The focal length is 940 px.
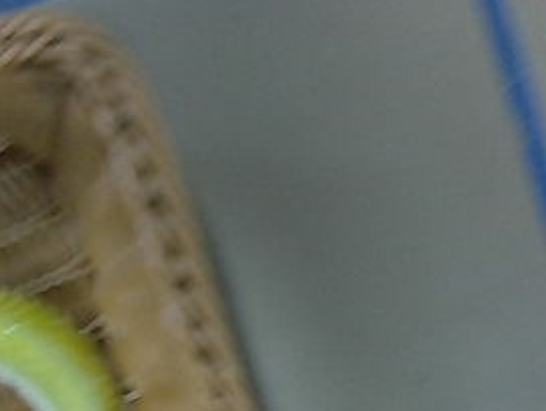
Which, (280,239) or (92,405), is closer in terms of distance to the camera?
(92,405)

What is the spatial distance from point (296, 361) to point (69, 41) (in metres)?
0.17

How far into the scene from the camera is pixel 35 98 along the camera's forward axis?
11.69 inches

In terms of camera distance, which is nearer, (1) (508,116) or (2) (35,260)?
(2) (35,260)

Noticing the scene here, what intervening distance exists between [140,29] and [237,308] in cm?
11.9

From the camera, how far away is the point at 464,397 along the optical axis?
15.40 inches

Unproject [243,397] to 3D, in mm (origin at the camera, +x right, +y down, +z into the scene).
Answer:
(-9, 60, 287)

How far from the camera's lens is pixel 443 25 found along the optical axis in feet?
1.28

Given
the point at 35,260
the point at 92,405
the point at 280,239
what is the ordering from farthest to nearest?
1. the point at 280,239
2. the point at 35,260
3. the point at 92,405

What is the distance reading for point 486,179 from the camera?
1.287 ft

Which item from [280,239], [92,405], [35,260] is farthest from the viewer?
[280,239]

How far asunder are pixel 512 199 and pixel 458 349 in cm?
6.4

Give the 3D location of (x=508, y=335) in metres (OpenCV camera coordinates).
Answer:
(0.096, 0.054, 0.393)

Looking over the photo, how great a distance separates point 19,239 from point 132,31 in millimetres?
97

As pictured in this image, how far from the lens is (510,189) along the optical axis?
39.3 centimetres

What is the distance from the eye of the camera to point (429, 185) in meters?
0.39

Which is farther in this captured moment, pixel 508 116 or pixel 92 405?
pixel 508 116

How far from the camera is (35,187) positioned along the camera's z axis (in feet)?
1.13

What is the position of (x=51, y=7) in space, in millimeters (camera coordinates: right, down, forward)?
(-88, -79, 374)

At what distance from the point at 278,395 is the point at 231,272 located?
5.5 cm

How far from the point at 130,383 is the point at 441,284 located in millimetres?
134

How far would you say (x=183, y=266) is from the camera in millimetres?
281

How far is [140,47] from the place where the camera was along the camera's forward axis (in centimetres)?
37.9
